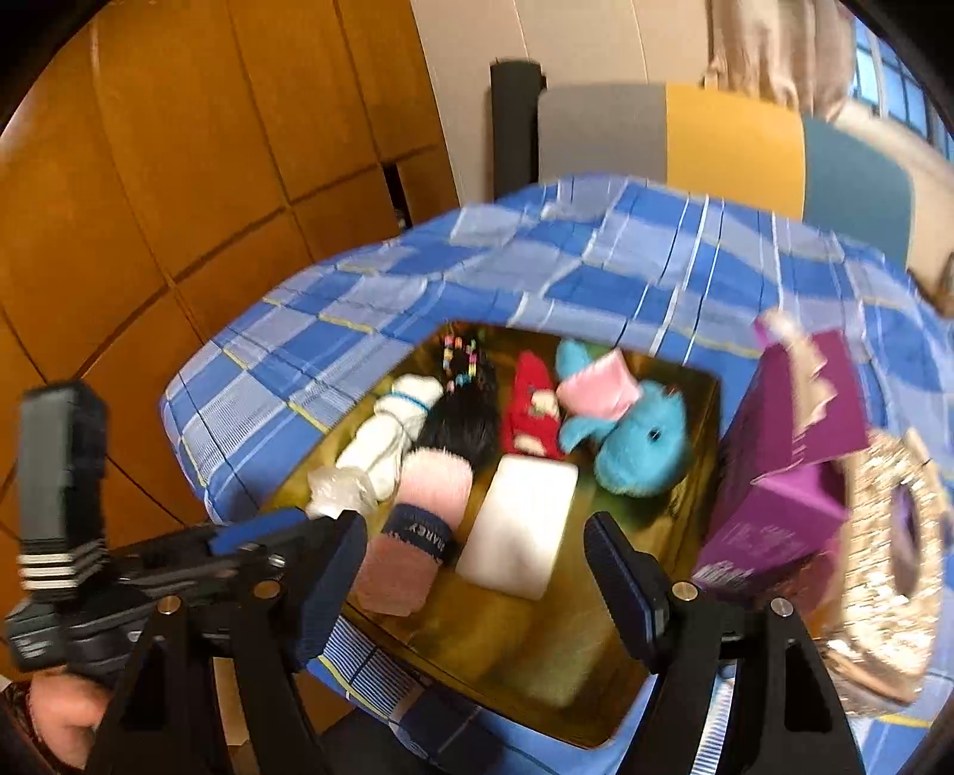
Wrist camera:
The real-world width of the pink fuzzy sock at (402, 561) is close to 4cm.
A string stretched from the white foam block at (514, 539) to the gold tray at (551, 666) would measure 9cm.
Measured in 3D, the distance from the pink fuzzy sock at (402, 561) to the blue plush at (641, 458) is 16cm.
